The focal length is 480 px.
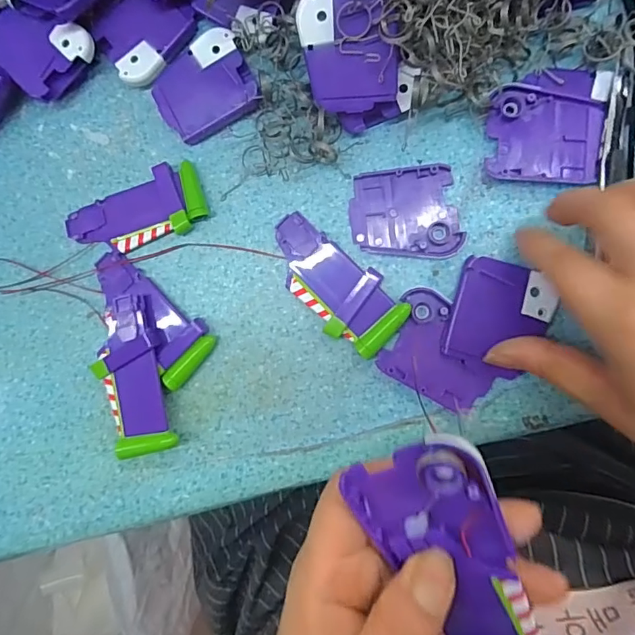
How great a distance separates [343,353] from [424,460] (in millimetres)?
113

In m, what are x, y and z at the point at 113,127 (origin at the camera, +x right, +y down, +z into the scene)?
(-0.133, -0.124, 0.293)

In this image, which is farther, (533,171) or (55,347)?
(55,347)

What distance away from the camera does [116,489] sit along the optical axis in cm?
30.3

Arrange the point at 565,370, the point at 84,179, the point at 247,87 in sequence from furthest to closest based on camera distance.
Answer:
the point at 84,179
the point at 247,87
the point at 565,370

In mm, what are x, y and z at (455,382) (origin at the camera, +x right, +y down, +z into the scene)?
(75, 33, 277)

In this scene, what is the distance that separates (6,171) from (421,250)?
0.275 m

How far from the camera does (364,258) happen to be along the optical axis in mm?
282

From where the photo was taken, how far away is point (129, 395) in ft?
0.949

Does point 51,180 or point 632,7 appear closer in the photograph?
point 632,7

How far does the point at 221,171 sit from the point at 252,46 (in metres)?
0.077

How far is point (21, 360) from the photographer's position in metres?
0.308

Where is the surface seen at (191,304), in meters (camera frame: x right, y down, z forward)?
(-0.077, -0.011, 0.294)

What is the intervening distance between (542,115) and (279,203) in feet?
0.520

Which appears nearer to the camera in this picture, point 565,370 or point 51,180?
point 565,370

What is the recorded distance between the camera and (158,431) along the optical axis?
28.6cm

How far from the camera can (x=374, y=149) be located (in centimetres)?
27.8

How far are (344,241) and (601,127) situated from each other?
152 mm

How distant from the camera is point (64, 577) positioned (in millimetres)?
807

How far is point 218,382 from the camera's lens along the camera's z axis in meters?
0.296

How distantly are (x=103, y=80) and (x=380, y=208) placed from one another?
0.200 m

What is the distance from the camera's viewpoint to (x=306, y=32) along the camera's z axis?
0.236 m

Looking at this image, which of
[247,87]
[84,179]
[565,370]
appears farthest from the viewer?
[84,179]
